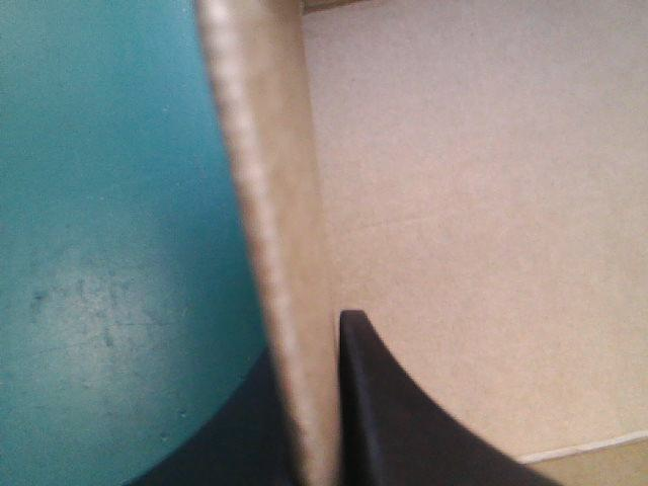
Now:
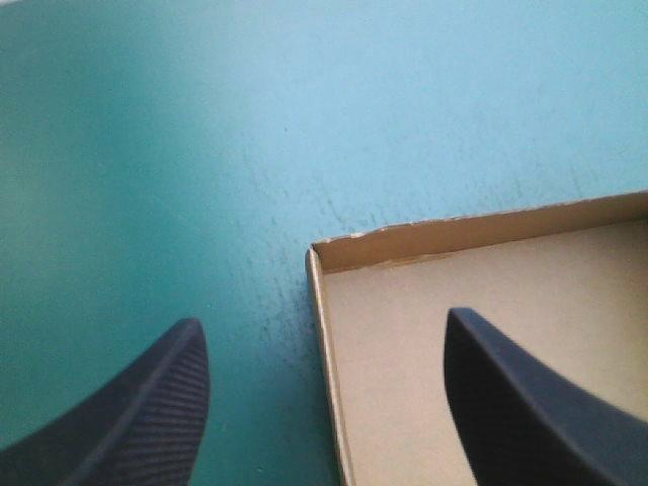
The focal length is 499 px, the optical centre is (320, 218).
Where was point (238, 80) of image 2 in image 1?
out of view
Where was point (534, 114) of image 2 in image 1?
out of view
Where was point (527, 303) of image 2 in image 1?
out of view
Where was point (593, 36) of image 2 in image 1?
out of view
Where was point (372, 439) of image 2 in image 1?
[403, 348]
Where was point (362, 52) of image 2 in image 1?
out of view
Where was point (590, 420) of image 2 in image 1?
on the gripper
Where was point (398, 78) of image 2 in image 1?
out of view
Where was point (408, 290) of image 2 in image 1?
[504, 114]
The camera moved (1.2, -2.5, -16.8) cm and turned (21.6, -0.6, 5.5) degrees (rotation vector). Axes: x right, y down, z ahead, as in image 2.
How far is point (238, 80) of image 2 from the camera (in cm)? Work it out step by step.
Same point in image 1: out of view, so can't triangulate
Depth ≈ 42.4 cm
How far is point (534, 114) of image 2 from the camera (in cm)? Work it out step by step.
Same point in image 1: out of view, so can't triangulate
Depth ≈ 41.8 cm
